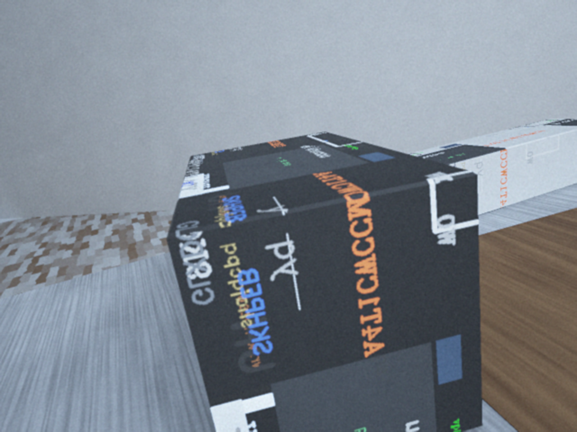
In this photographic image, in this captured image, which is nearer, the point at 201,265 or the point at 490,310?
the point at 201,265

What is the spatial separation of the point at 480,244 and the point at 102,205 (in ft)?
12.261

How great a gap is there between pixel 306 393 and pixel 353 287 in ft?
0.093

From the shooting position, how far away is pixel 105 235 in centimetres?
291.5

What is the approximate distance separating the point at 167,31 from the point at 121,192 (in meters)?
1.346

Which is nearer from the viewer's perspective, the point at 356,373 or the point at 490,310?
the point at 356,373

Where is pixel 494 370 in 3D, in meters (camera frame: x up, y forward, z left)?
(-0.049, 0.130, -0.065)

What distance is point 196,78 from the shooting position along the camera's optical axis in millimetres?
2857

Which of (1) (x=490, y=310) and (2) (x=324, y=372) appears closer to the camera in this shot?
(2) (x=324, y=372)

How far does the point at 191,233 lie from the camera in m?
0.082

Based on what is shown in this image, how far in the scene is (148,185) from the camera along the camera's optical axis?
330.9 cm

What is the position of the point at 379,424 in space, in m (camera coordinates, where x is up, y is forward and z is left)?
(-0.052, 0.104, -0.023)

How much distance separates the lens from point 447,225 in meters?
0.093

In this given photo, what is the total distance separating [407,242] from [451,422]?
5.4cm

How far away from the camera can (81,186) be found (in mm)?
3555

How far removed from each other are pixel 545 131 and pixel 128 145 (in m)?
3.323

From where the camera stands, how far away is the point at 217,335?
0.089 metres

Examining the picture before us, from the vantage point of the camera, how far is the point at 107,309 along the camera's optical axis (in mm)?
215

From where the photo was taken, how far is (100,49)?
3.039 m

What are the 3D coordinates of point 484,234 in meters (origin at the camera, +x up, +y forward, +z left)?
(-0.010, 0.230, -0.109)

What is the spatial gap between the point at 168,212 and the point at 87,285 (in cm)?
311.3
